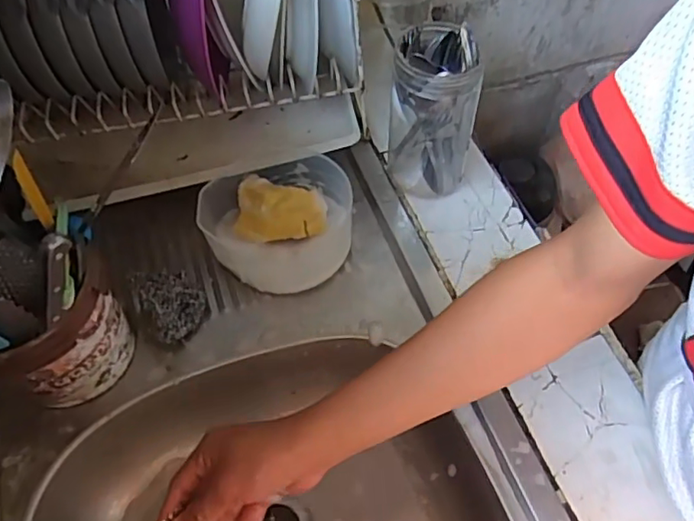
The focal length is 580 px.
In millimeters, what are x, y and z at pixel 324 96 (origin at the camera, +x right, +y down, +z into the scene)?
(-24, -186, 657)

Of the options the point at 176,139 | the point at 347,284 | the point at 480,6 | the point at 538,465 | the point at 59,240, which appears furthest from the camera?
the point at 480,6

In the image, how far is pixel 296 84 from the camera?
0.671 meters

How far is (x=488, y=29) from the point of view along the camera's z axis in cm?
98.1

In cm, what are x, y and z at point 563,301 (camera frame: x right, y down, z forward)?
(14.7, 2.8, 37.8)

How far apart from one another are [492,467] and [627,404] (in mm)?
143

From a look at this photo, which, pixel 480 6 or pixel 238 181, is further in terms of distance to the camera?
pixel 480 6

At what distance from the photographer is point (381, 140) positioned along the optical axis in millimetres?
710

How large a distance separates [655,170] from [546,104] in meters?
0.991

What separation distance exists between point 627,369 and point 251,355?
0.368 meters

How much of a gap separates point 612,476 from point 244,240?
424mm

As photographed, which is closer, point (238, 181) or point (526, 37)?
point (238, 181)

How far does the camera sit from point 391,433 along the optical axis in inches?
17.05

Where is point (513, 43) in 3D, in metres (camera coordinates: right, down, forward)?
(0.306, -0.399, 1.025)

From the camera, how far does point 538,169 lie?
3.006 feet

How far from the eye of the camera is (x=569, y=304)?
0.378 meters

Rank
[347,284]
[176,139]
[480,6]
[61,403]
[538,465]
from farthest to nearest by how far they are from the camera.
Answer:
[480,6] > [176,139] > [347,284] > [61,403] > [538,465]

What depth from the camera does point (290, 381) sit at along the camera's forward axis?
2.001 feet

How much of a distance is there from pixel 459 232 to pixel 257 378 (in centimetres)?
26.2

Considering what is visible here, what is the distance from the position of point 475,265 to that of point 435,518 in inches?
10.15

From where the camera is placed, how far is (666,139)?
269 mm

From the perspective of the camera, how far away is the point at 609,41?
110.7 centimetres

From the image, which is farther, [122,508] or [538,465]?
[122,508]
